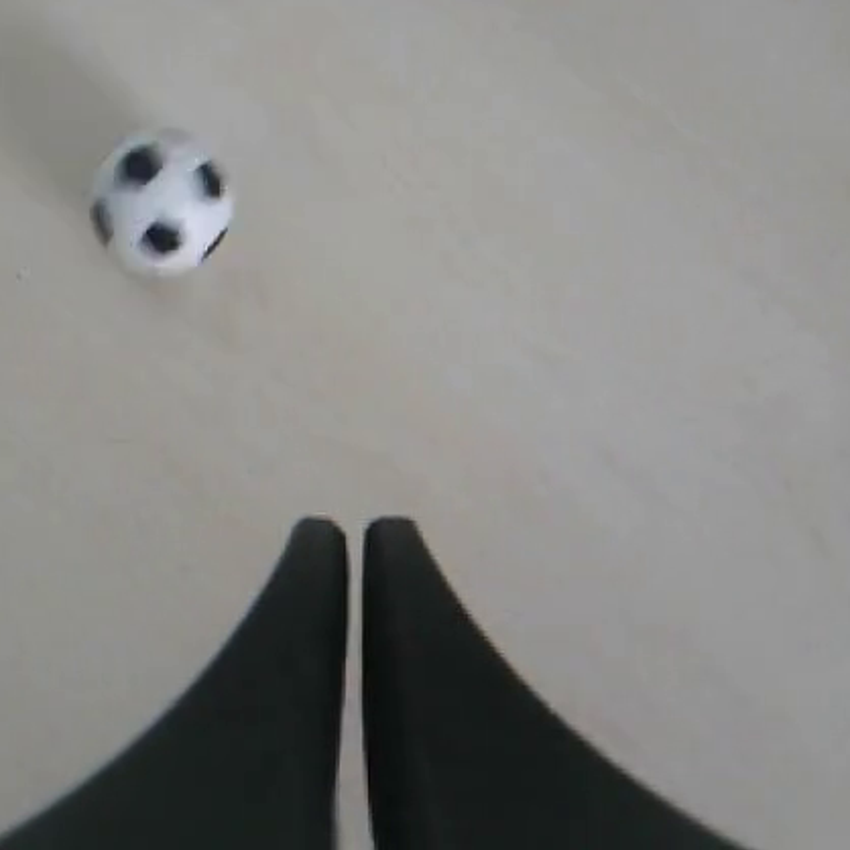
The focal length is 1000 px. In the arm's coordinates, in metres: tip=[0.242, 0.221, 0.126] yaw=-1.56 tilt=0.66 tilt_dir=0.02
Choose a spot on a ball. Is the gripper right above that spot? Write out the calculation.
Ball: pixel (159, 204)
Spot straight below the gripper: (361, 617)
Error right in the picture ~ -0.054 m
Error up in the picture ~ 0.103 m
Picture right, in the arm's axes = (cos(yaw), sin(yaw)) = (cos(-1.56), sin(-1.56)) = (0.011, -1.000)
Picture up, in the arm's axes = (-sin(yaw), cos(yaw)) = (1.000, 0.011)
Move = error right * picture right + error up * picture up = -0.054 * (0.011, -1.000) + 0.103 * (1.000, 0.011) = (0.102, 0.055) m
New position = tip + move = (0.242, 0.221) + (0.102, 0.055) = (0.344, 0.276) m
Distance to move = sqrt(0.102**2 + 0.055**2) = 0.116 m
Lined up (within 0.02 m)? 0.116 >= 0.02, so no
